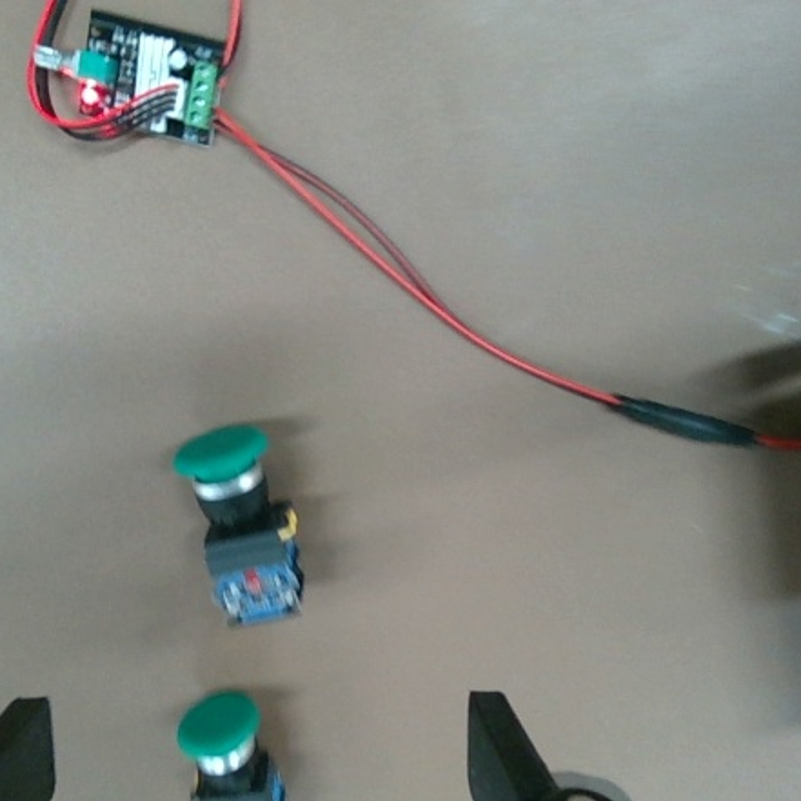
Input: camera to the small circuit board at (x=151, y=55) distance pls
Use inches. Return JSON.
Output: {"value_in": 9.6}
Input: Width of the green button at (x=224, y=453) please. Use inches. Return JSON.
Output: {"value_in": 1.5}
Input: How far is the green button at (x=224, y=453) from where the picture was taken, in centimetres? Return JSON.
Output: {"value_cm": 27.3}
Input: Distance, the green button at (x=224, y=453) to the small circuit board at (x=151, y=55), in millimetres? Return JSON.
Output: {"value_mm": 144}
